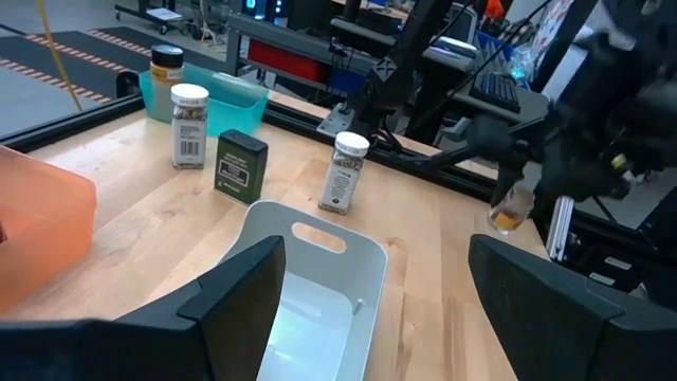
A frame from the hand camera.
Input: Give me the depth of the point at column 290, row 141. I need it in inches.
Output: Close to 24.9 in.
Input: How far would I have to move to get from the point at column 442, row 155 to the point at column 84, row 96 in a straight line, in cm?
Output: The distance is about 243.4 cm.
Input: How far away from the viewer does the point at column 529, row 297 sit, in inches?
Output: It's 3.0 in away.
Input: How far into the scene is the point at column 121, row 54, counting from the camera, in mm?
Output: Close to 2881 mm.
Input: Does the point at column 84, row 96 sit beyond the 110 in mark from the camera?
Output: no
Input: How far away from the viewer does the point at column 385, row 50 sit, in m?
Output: About 1.083 m from the camera.
